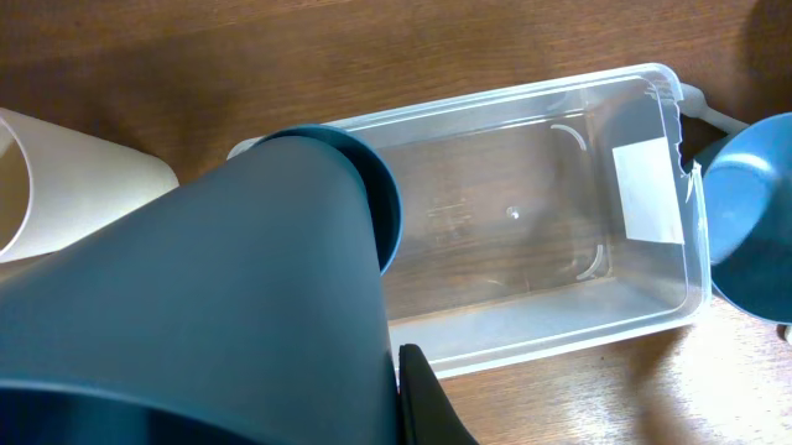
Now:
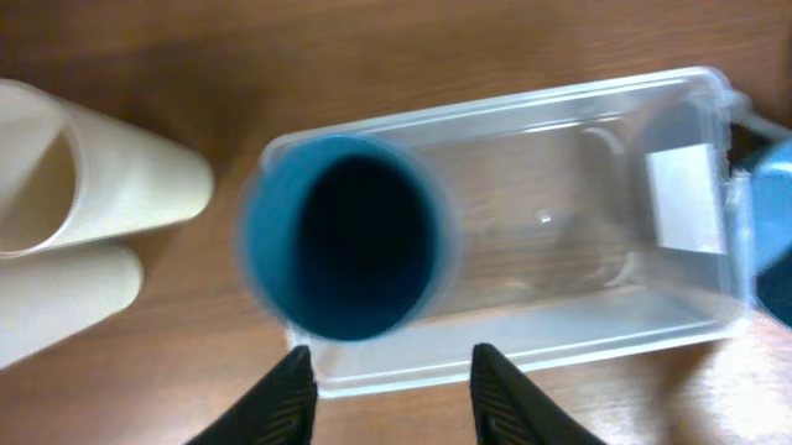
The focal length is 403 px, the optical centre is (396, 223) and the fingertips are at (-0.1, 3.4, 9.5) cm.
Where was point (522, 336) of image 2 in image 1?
[496, 332]
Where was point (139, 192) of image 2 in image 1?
[90, 200]
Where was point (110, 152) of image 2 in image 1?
[56, 161]
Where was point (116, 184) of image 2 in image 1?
[64, 193]
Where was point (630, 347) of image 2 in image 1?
[600, 338]
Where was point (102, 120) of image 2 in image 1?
[48, 129]
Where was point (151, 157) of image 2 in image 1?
[104, 166]
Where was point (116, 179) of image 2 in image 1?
[64, 188]
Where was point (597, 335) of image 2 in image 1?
[568, 328]
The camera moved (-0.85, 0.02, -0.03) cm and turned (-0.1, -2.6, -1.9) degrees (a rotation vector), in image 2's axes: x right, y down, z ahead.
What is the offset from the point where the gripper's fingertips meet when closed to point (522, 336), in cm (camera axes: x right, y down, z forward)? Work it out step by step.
Same point in image 1: (496, 332)
Lens distortion: small
Corrected for the turn = (496, 332) rotated by (0.1, 2.6, 1.9) degrees = (512, 336)
Shift in x = 512 − 522 = -10 px
Pixels from centre = 512 − 396 = 116 px
Depth = (focal length × move right − pixels from centre × move ahead) ÷ shift = (403 × (-0.85) − 116 × (-0.03)) ÷ (-10) = (-342.55 − (-3.48)) ÷ (-10) = -339.07 ÷ (-10) = 33.9 cm
Right of the camera = (x − centre x) × depth ÷ focal length = (522 − 396) × 33.9 ÷ 403 = 10.6 cm
Down from the camera = (y − centre y) × depth ÷ focal length = (336 − 223) × 33.9 ÷ 403 = 9.5 cm
Offset = (right, down, depth) − fingertips = (10.6, 9.5, 33.9) − (-0.1, 3.4, 9.5) = (10.7, 6.1, 24.4) cm
Would the fingertips close on that exact spot? no
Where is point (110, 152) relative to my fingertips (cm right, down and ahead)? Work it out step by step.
Same point in image 1: (56, 161)
Lens distortion: small, but there's too little parallax to triangulate reliably
Estimated depth ≈ 23.1 cm
Right of the camera ≈ -16.6 cm
Down from the camera ≈ -4.1 cm
Offset = (right, down, depth) − fingertips = (-16.6, -4.1, 23.1) − (-0.1, 3.4, 9.5) = (-16.5, -7.5, 13.6) cm
Would the fingertips close on that exact spot? no
